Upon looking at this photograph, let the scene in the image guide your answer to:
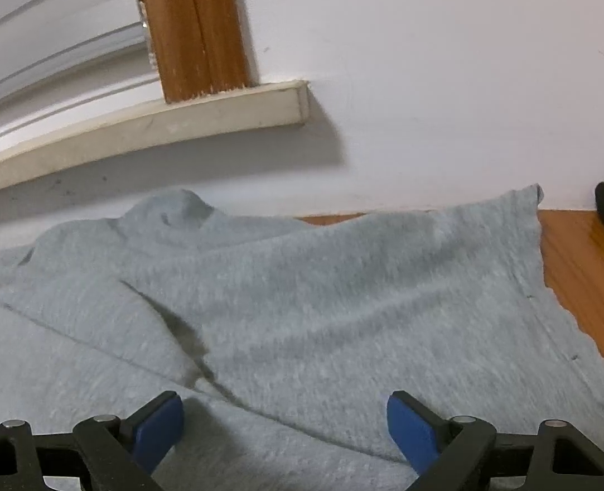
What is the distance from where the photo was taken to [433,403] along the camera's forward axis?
15.3 cm

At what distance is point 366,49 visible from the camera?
279 mm

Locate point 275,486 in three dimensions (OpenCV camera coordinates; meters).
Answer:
(-0.008, 0.075, 0.115)

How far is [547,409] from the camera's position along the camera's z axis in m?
0.139

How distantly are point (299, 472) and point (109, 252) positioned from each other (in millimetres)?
235

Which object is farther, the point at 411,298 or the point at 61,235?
the point at 61,235

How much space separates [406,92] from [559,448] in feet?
0.883

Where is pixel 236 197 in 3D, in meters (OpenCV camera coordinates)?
(-0.056, -0.041, 0.352)

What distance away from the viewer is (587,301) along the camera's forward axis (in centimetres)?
20.3

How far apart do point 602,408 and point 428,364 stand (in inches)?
3.30

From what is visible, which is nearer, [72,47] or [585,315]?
[585,315]

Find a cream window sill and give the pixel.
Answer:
(110, 144)

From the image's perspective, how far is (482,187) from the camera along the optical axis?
315 mm

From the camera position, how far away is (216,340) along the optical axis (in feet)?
0.669

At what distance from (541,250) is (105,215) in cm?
37.9

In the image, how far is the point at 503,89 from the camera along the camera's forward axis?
0.910 ft

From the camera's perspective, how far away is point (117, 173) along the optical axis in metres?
0.356

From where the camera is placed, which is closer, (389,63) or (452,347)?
(452,347)

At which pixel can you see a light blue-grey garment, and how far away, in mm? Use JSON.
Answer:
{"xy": [333, 306], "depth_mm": 217}
